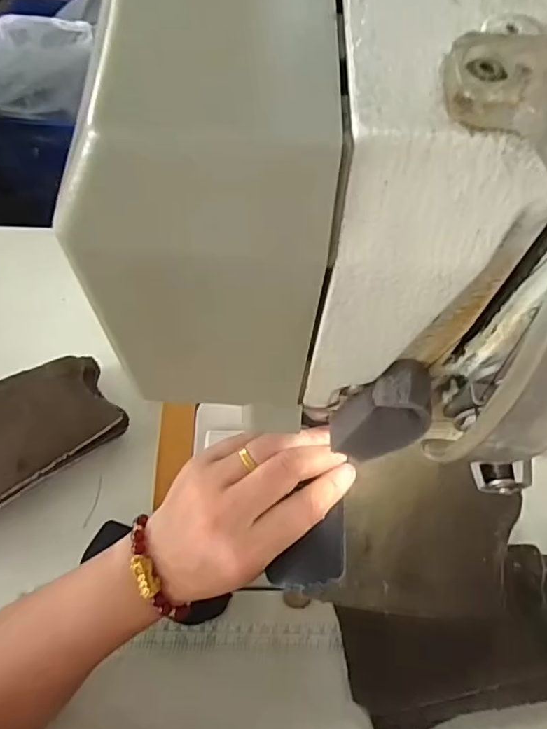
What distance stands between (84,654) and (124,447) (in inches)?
8.44

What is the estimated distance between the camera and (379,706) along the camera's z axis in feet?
1.26

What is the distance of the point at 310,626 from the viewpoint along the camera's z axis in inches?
17.17

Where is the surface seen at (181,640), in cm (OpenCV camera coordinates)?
(-7.5, 22.8, 42.7)

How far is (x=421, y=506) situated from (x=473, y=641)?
6.43 inches

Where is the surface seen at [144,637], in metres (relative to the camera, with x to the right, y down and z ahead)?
(-0.105, 0.225, 0.426)

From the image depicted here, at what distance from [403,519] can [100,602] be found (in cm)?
19.0

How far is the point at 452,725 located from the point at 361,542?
21.9cm

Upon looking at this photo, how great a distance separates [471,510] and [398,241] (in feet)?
0.91

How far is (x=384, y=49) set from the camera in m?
0.11

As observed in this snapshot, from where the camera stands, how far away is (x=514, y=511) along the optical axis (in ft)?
1.23

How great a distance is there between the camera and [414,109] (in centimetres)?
10.5

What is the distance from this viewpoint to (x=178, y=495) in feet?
0.97

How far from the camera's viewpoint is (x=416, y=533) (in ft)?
1.04

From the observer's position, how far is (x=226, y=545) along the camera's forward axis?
0.866 ft

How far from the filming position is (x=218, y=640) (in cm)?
42.8

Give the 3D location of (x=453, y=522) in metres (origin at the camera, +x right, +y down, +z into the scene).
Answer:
(0.115, 0.102, 0.331)
